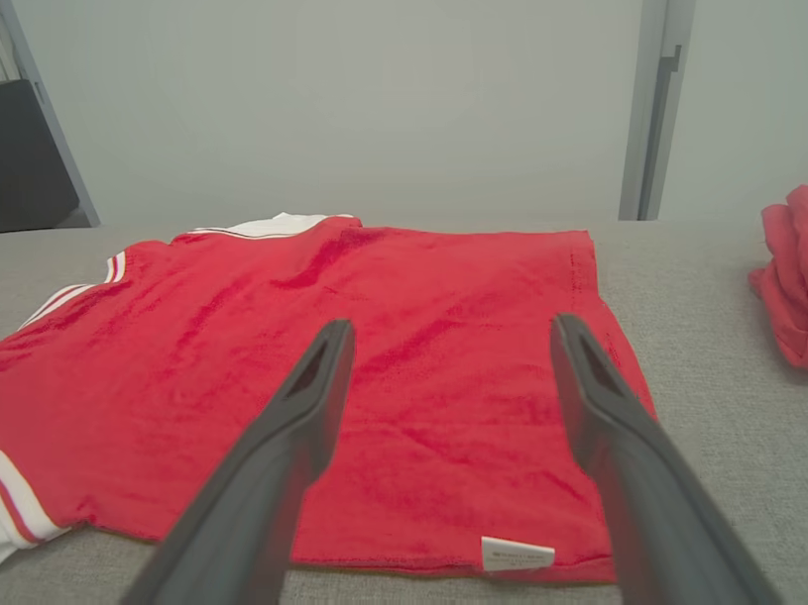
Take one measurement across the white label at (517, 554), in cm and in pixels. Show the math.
Real size ≈ 2.8 cm
Edge pixels: (482, 554), (554, 554)
Size in pixels = 554 − 482 = 72 px
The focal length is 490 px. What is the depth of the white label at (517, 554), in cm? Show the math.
Distance = focal length × real size / size in pixels = 490 × 2.8 / 72 = 19.1 cm
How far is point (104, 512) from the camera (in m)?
0.218
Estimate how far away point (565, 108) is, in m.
0.720
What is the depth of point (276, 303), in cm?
35.7
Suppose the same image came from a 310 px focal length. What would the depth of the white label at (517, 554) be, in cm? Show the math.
Distance = focal length × real size / size in pixels = 310 × 2.8 / 72 = 12.1 cm
